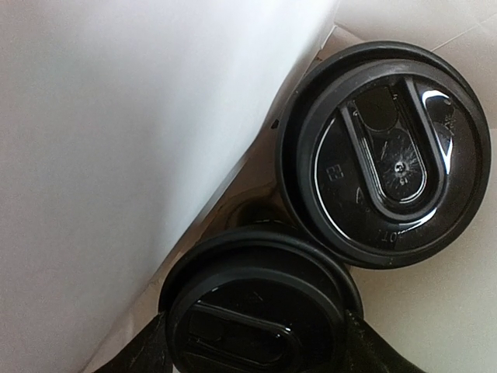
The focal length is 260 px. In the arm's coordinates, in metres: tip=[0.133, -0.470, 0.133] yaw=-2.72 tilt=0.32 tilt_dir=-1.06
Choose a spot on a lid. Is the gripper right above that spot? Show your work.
Lid: at (256, 301)
Spot straight below the gripper: (255, 328)
Gap right in the image ≈ 0.001 m
Gap up in the image ≈ 0.017 m
Image right, in the arm's axes = (cos(yaw), sin(yaw)) = (cos(-2.72), sin(-2.72)) = (-0.912, -0.409)
Image up, in the arm's axes = (-sin(yaw), cos(yaw)) = (0.409, -0.912)
Move = gap right × image right + gap up × image up = 0.001 × (-0.912, -0.409) + 0.017 × (0.409, -0.912) = (0.006, -0.016) m
Target = tip + move = (0.133, -0.470) + (0.006, -0.016) = (0.139, -0.486) m
Length of the move = √(0.006² + (-0.016)²) = 0.017 m
Lined up (within 0.02 m)? 0.017 < 0.02, so yes
